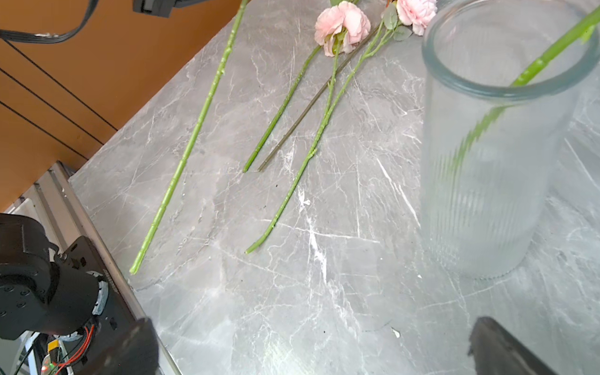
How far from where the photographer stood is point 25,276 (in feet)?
1.01

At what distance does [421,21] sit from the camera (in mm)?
383

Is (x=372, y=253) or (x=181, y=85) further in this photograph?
(x=181, y=85)

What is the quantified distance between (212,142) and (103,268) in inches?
7.96

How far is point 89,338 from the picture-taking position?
373mm

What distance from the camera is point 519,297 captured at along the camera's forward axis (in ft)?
0.83

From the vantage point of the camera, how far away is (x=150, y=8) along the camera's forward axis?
247mm

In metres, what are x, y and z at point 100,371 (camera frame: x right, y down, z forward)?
(-0.046, 0.039, 0.080)

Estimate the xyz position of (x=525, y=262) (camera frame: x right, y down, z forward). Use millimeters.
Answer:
(186, 57, 259)

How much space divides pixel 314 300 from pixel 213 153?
246 mm

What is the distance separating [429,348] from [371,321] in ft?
0.16

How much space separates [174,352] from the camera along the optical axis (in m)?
0.34

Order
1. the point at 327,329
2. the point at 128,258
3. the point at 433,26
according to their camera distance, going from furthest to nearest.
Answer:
the point at 128,258 → the point at 327,329 → the point at 433,26

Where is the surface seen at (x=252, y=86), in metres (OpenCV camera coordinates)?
(-0.075, -0.152, 0.495)

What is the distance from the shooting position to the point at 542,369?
7.2 centimetres

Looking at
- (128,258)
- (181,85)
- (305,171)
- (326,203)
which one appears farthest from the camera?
(181,85)

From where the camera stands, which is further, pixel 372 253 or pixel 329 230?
pixel 329 230

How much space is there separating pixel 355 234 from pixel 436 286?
0.278 feet

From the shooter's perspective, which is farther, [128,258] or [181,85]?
[181,85]

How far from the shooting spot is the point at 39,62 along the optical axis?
0.51m

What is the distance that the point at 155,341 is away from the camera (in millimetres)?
104

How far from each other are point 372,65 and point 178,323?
0.38 metres

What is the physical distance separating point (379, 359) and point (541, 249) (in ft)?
0.52
